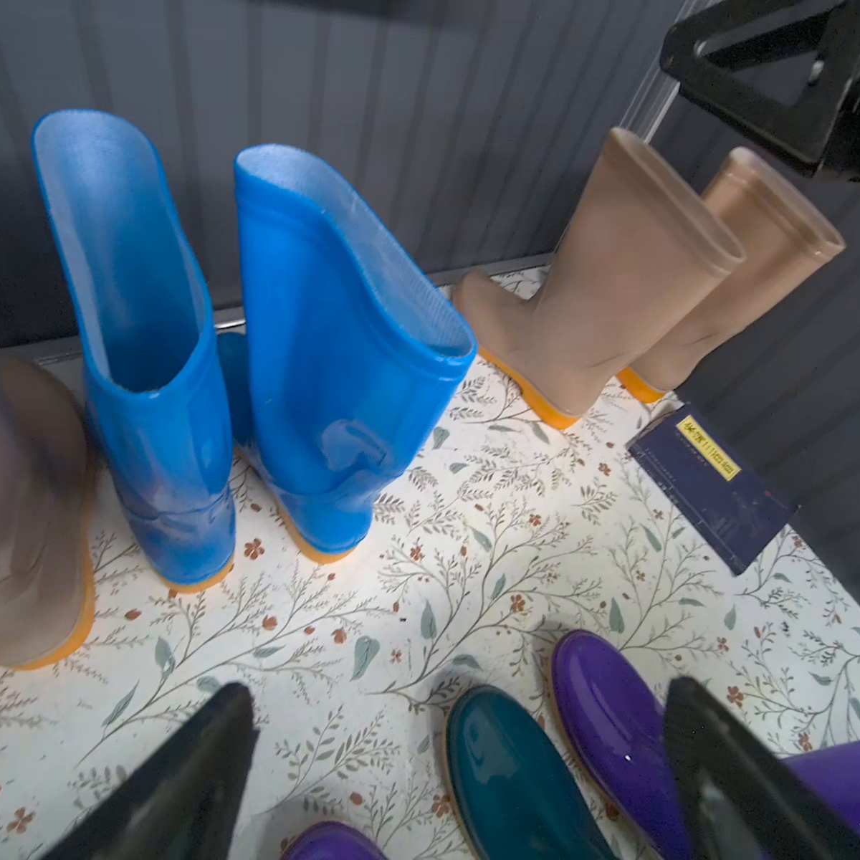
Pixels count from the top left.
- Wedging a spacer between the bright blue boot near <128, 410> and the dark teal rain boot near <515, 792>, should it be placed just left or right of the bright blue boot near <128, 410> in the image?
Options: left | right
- right
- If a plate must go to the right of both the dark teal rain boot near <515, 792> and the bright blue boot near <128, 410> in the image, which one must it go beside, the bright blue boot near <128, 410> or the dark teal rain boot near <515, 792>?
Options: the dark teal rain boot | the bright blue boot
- the dark teal rain boot
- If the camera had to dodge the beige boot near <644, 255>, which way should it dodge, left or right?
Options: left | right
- left
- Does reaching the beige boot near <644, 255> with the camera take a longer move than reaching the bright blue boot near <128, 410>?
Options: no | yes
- yes
